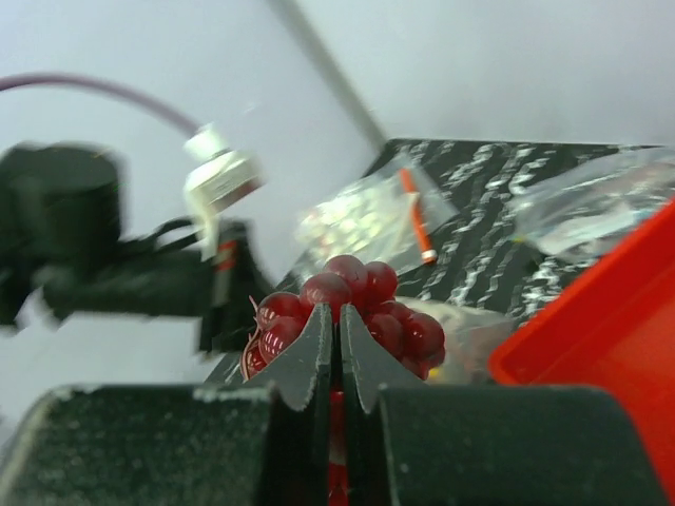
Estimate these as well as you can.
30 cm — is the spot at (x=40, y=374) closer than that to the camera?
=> no
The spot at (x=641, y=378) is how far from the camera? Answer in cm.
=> 41.5 cm
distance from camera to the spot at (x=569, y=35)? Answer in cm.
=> 51.9 cm
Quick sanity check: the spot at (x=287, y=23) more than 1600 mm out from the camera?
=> no
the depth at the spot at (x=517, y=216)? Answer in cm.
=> 52.3 cm
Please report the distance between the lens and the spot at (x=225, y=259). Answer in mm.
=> 290 mm
